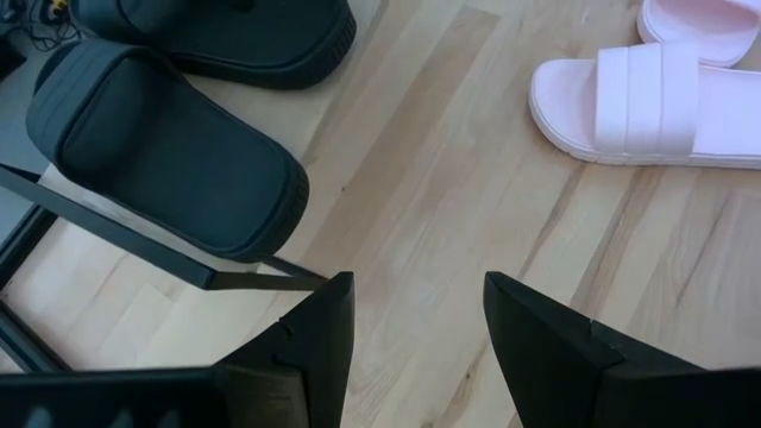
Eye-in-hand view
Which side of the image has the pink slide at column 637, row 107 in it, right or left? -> right
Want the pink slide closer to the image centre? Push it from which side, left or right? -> right
